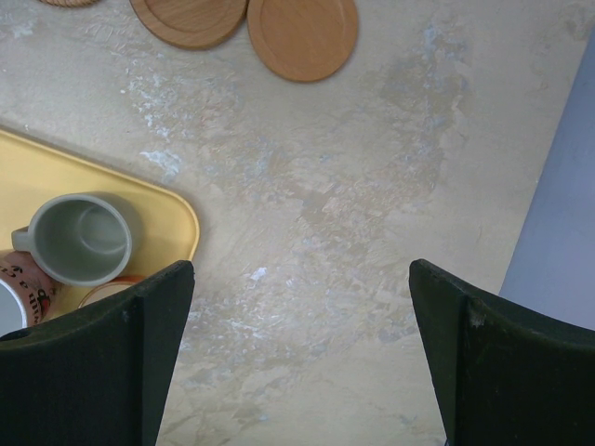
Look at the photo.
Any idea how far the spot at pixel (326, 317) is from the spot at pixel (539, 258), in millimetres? ~229 mm
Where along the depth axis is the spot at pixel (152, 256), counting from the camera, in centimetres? ~31.1 cm
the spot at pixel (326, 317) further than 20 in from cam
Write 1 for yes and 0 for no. 0
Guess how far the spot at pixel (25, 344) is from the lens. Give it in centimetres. ~6.6 cm
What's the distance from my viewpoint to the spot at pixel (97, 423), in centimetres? ~8.1 cm
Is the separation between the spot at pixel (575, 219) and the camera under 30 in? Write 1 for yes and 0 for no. 1
